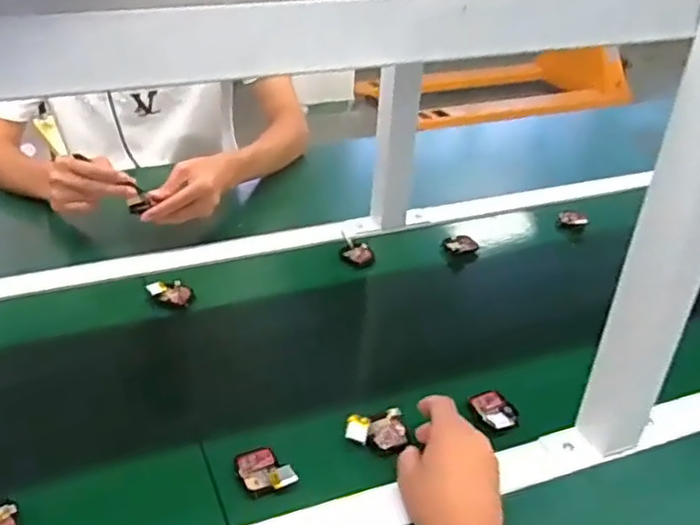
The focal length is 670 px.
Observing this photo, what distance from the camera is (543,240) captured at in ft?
3.338

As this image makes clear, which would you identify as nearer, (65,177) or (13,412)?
(13,412)

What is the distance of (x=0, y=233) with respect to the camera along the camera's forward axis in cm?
102.4

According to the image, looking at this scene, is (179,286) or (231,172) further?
(231,172)

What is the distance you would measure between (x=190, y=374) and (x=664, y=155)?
1.908ft

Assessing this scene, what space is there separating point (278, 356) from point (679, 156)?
20.90 inches

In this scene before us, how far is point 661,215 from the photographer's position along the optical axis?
525 mm

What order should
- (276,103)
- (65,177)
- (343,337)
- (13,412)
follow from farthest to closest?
(276,103) → (343,337) → (65,177) → (13,412)

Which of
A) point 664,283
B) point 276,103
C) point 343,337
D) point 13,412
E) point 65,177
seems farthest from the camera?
point 276,103

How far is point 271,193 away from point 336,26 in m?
0.718

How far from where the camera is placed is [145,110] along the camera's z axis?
1.055 metres

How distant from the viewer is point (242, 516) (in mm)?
545

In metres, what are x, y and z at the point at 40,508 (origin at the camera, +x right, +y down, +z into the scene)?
(-0.251, 0.200, 0.528)

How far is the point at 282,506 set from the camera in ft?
1.804

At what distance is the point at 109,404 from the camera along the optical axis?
0.780m

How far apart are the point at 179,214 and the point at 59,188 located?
15.7 centimetres

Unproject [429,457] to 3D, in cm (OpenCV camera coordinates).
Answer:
(6.2, 15.6, 55.0)

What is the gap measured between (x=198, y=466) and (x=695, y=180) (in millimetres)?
450

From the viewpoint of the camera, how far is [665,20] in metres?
0.459

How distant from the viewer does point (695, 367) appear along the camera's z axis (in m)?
0.854

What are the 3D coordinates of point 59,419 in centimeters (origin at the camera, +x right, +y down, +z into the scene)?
(-33.0, 17.8, 74.0)

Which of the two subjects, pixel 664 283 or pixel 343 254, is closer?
pixel 664 283

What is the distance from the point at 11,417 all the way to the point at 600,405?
23.35 inches
